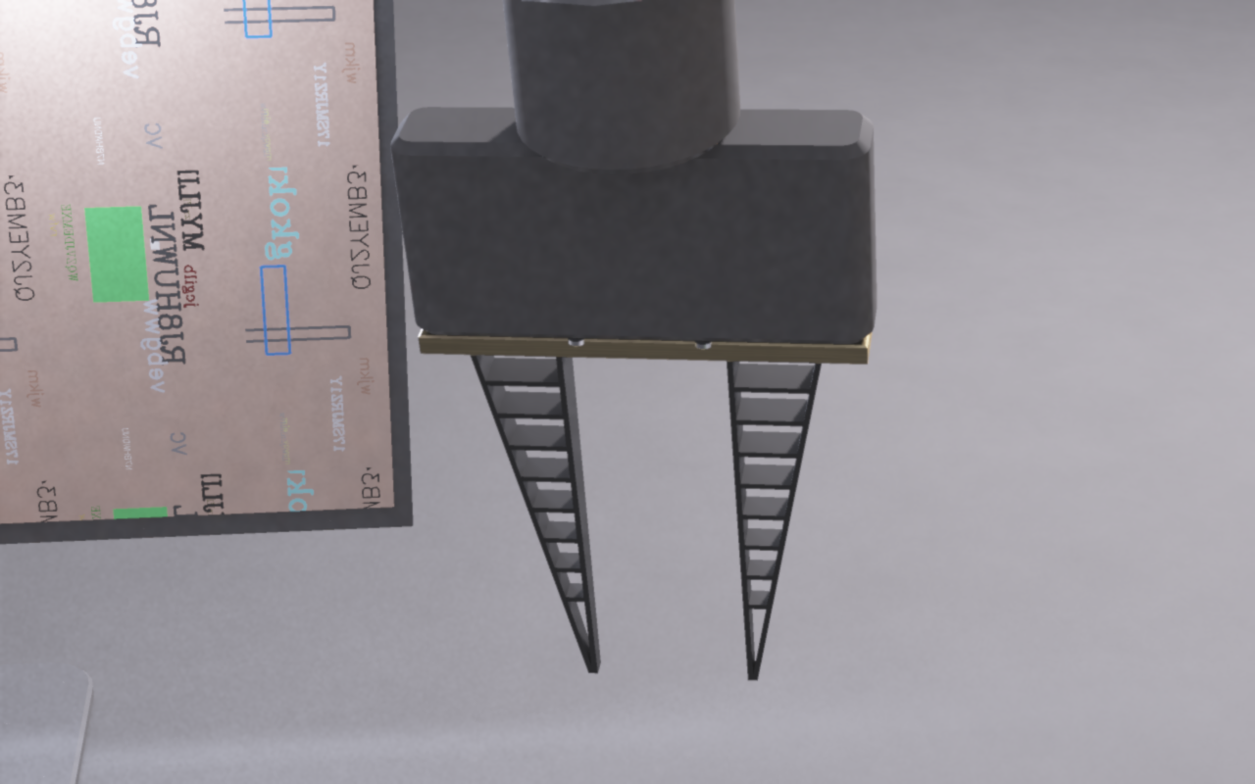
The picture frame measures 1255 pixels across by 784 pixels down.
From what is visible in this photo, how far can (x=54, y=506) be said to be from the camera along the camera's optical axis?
3.895 feet

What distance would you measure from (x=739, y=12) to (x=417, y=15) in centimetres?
32.1

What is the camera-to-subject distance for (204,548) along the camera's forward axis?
145.9cm

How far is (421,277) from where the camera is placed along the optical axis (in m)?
0.656

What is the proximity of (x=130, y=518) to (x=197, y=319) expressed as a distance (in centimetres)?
11.0

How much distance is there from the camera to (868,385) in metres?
1.669

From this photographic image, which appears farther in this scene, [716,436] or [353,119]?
[716,436]

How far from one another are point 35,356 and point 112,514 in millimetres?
89

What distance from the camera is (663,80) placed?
59.7cm

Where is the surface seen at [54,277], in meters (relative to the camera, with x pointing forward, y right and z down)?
(1.139, -0.262, -0.052)

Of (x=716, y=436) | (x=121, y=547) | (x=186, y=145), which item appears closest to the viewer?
(x=186, y=145)

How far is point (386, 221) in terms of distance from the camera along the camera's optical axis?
3.753ft

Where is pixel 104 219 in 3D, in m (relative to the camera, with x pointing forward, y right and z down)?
(1.130, -0.237, -0.079)

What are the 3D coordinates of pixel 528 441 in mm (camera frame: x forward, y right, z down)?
(691, -27, 14)

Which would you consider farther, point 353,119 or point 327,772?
point 327,772

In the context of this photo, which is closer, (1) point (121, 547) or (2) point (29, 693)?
(2) point (29, 693)

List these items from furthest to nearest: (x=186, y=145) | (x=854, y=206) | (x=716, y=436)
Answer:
(x=716, y=436)
(x=186, y=145)
(x=854, y=206)

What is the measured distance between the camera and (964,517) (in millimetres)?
1495

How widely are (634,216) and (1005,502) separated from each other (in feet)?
3.005

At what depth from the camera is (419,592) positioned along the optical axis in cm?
141.1

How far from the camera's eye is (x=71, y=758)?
1238 millimetres

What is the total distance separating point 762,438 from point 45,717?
0.693 m

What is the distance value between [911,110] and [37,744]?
117.7 cm
